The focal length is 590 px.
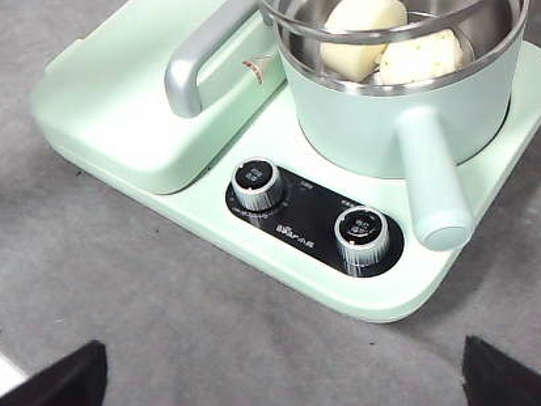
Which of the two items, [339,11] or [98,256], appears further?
[98,256]

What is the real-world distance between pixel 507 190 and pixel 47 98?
360 mm

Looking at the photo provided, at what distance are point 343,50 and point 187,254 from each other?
198 mm

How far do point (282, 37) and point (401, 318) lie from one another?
189 millimetres

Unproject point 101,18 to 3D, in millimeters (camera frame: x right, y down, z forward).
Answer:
(-189, -206, 674)

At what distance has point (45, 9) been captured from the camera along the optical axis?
2.322ft

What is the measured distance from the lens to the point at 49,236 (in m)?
0.501

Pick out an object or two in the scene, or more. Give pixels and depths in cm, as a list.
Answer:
- flat mint-green griddle (136, 76): 45.7 cm
- ridged white bun (421, 54): 35.6 cm
- smooth cream roll (359, 21): 38.4 cm

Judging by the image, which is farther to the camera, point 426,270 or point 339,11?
point 339,11

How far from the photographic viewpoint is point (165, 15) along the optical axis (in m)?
0.496

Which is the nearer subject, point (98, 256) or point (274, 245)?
point (274, 245)

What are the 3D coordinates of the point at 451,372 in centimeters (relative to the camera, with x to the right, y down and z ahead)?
(11.4, 10.8, 37.0)

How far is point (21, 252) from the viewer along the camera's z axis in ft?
1.631

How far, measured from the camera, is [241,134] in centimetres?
45.0

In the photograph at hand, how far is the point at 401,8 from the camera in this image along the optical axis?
0.390 metres

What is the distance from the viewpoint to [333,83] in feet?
1.135

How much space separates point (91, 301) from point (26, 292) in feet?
0.189

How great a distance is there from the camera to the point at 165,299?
1.454 feet
